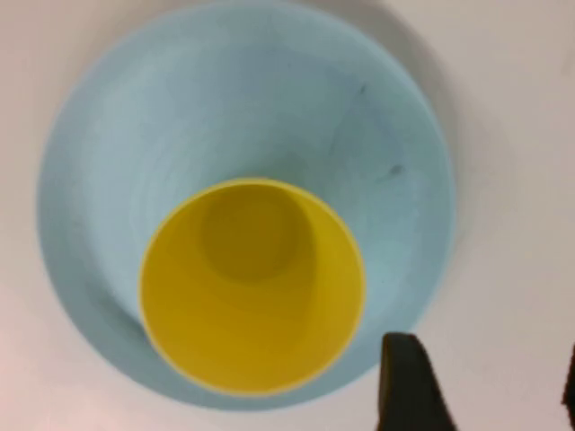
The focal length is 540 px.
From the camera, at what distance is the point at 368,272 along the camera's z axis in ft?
0.908

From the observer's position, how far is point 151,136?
0.251 meters

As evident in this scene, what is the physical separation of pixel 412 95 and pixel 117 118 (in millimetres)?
135

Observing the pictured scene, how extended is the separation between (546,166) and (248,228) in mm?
149

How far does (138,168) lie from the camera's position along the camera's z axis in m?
0.255

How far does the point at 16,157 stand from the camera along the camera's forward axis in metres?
0.253

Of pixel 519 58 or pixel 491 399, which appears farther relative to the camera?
pixel 491 399

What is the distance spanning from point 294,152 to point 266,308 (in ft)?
0.247

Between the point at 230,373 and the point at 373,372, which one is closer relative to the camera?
the point at 230,373

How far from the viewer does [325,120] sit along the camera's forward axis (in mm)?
253

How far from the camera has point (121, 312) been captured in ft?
0.895

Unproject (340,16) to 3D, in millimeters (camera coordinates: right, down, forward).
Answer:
(27, -92, 244)

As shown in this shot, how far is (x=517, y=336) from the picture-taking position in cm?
29.4

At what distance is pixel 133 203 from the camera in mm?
260

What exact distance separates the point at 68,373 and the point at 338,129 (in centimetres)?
18.7

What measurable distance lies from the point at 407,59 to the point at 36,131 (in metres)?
0.173

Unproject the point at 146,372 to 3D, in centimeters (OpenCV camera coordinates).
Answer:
(-6.8, 7.7, 27.8)

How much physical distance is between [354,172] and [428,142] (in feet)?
0.121

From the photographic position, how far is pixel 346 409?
30.0cm

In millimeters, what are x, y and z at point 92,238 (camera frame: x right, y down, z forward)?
(-91, 8, 263)
